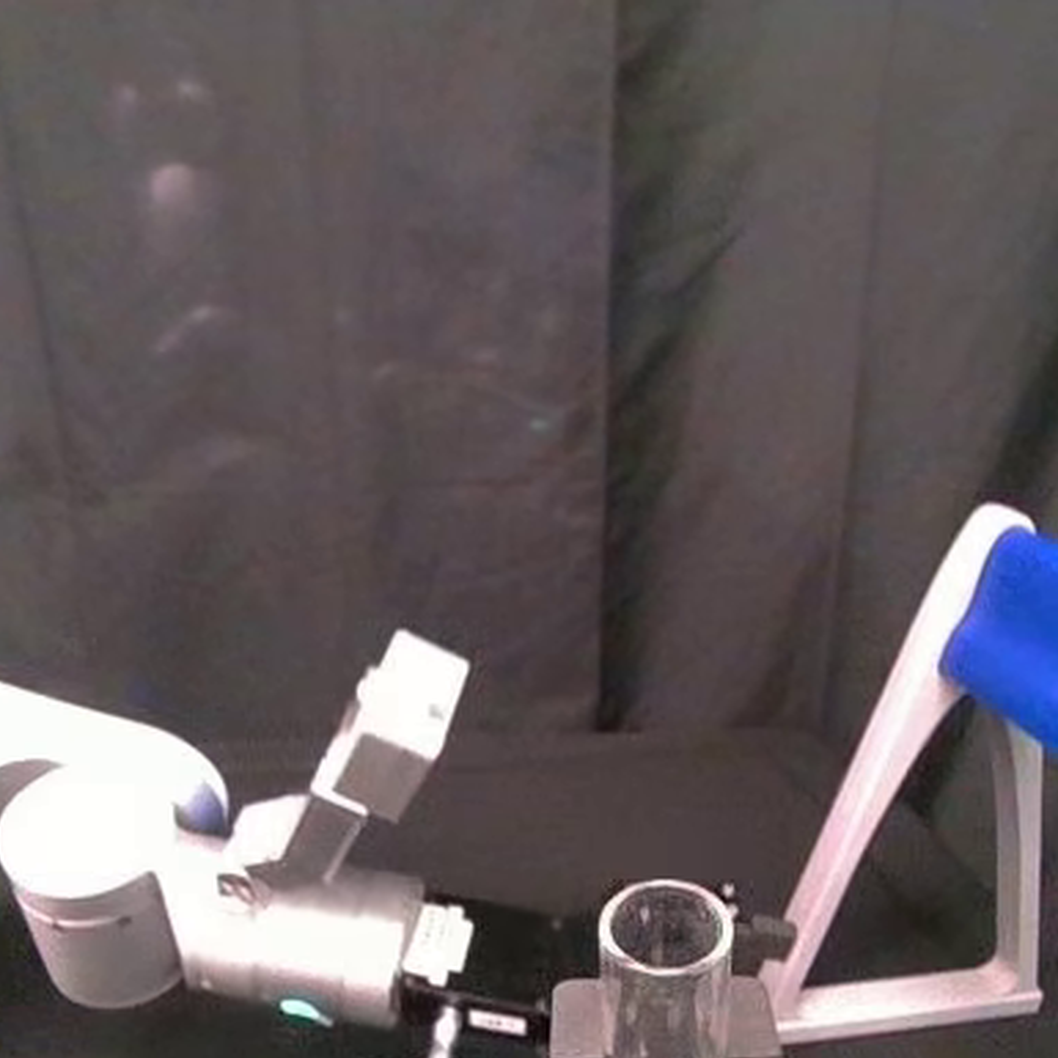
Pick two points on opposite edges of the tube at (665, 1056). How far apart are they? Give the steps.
Actual span ≈ 1.5 cm
Endpoints: (608, 1056), (726, 1056)
Span in the image = 726 - 608 = 118 px
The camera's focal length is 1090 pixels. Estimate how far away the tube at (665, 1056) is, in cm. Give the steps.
Depth = focal length · actual span / span in the image = 1090 · 1.5 / 118 = 13.9 cm
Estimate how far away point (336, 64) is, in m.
0.666
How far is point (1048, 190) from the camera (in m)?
0.748
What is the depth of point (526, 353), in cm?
74.6
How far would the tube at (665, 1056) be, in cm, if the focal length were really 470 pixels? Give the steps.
Depth = focal length · actual span / span in the image = 470 · 1.5 / 118 = 6.0 cm
